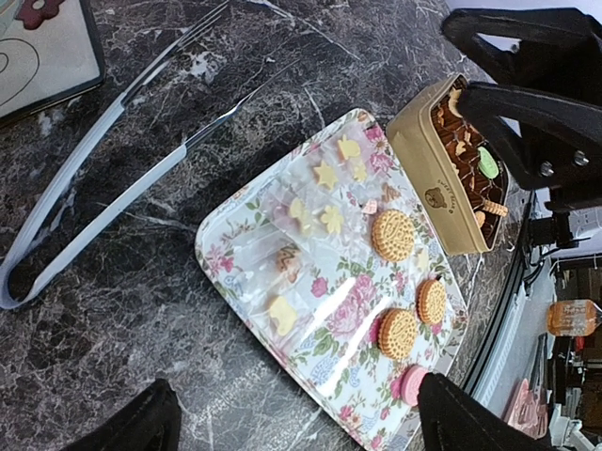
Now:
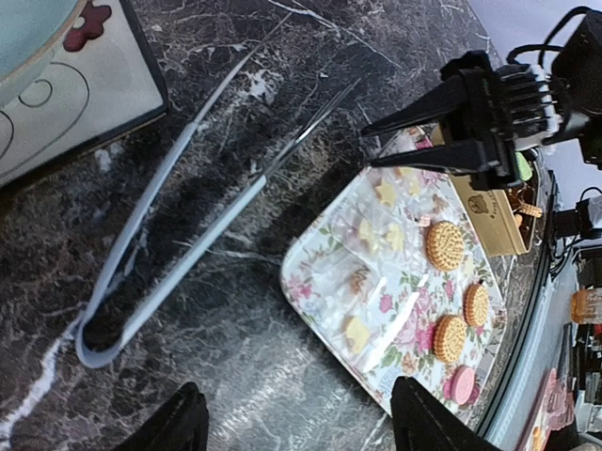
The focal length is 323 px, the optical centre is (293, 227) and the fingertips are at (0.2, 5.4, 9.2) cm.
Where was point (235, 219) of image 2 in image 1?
[158, 185]
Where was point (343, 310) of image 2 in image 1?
[266, 287]
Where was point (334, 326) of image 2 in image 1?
[254, 303]
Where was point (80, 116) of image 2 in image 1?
[28, 84]
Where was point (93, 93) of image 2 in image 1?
[42, 65]
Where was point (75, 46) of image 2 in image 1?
[33, 25]
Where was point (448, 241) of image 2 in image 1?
[395, 229]
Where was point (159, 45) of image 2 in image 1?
[110, 27]
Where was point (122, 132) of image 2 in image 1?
[62, 98]
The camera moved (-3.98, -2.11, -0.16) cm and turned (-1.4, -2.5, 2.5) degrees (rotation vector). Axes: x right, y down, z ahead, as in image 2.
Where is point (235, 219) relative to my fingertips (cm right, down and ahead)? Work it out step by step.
Same point in image 1: (158, 185)
Lens distortion: too large to triangulate
Depth by eye ≈ 18.9 cm
Right of the camera = (x - centre x) * depth / focal length = (235 - 293) * 18.9 / 323 = -3.4 cm
Down from the camera = (y - centre y) * depth / focal length = (219 - 227) * 18.9 / 323 = -0.5 cm
From the fingertips = (right, down, depth) - fingertips = (-3.4, -0.5, 18.9) - (0.2, 5.4, 9.2) = (-3.6, -5.9, 9.7) cm
Between the fingers? no
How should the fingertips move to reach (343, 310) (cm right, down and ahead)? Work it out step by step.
Same point in image 1: (266, 287)
Lens distortion: small
Corrected for the turn = (266, 287) rotated by (1.4, 2.5, -2.5) degrees = (283, 280)
Shift in x = 283 - 343 = -60 px
Pixels from centre = 283 - 293 = -10 px
Depth = (focal length * move right - pixels from centre * move ahead) / shift = (323 * (-3.98) - (-10) * (-0.16)) / (-60) = (-1285.54 - 1.6) / (-60) = -1287.14 / (-60) = 21.5 cm
Right of the camera ≈ 3.5 cm
Down from the camera ≈ 5.7 cm
From the fingertips = (right, down, depth) - fingertips = (3.5, 5.7, 21.5) - (0.2, 5.4, 9.2) = (3.3, 0.3, 12.3) cm
Between the fingers? no
